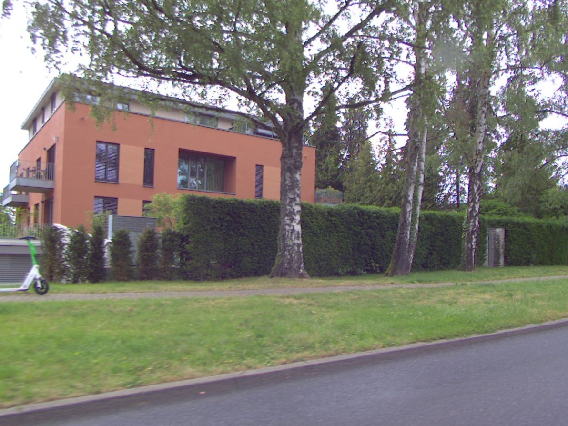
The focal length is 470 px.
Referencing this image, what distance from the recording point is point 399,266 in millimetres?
17162

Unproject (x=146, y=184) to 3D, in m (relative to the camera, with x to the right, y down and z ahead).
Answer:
(-8.18, -1.65, 27.09)

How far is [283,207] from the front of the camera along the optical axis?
46.4 ft

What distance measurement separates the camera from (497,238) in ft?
87.5

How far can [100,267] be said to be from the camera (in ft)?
42.9

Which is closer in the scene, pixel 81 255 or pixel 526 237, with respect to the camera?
pixel 81 255

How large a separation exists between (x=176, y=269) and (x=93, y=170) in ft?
44.3

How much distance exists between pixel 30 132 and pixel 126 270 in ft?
88.2

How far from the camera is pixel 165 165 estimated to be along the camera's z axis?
1100 inches

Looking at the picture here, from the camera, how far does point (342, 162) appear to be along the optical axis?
47898mm

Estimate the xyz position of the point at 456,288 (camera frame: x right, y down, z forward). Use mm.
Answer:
(3945, 1684, 11238)

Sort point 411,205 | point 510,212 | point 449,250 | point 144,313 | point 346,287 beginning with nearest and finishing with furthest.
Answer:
point 144,313, point 346,287, point 411,205, point 449,250, point 510,212

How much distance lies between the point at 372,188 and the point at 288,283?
1149 inches

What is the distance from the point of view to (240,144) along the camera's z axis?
103 feet

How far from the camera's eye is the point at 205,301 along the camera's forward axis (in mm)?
8168

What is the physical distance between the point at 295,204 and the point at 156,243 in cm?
455

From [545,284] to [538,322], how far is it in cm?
510

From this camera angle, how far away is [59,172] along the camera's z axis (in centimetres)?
2410

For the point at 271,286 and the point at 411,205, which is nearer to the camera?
the point at 271,286

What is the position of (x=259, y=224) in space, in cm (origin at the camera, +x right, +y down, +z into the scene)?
(-86, 38, 1613)

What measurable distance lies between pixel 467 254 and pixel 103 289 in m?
15.9

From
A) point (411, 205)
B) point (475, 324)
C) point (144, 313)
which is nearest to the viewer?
point (144, 313)
